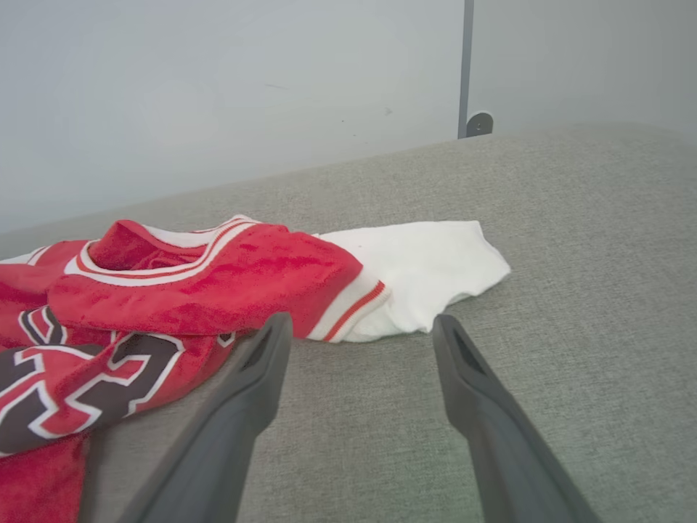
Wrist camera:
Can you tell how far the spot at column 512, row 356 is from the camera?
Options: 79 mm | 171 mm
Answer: 171 mm
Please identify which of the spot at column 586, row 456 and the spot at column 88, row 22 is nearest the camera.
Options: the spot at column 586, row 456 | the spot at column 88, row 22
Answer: the spot at column 586, row 456
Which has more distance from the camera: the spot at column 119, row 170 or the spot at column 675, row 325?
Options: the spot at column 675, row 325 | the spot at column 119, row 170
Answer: the spot at column 119, row 170
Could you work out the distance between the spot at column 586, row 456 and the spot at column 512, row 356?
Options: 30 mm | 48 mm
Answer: 48 mm
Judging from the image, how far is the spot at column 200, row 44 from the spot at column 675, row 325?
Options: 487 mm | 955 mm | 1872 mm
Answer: 487 mm
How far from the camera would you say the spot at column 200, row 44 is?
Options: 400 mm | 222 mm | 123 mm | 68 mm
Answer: 400 mm
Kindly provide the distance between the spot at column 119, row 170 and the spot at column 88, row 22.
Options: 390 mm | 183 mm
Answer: 183 mm
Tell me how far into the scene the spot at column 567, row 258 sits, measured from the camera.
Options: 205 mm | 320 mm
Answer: 205 mm
